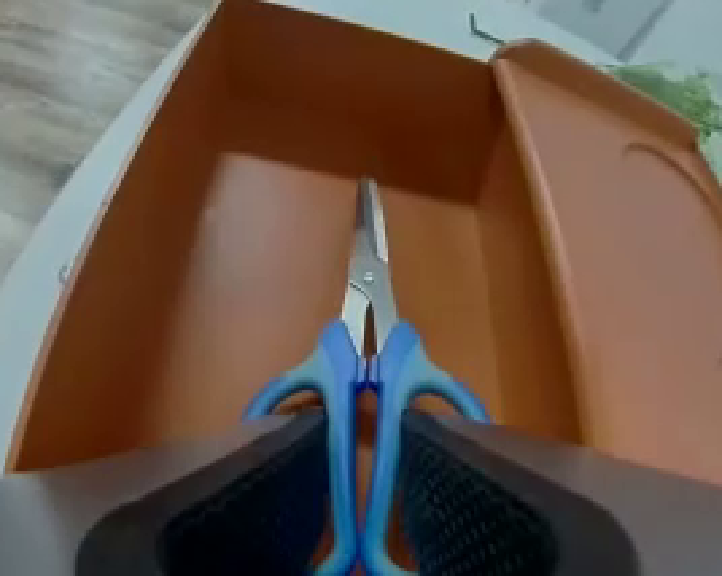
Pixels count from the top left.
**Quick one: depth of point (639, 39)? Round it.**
In this image, the depth of point (639, 39) is roughly 33 inches.

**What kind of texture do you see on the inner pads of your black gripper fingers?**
Small raised bumps

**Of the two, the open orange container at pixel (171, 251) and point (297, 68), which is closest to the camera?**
Checking the open orange container at pixel (171, 251) against point (297, 68), the one with less depth is the open orange container at pixel (171, 251).

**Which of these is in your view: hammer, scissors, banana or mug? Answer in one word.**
Scissors

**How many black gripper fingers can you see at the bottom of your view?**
Two fingers

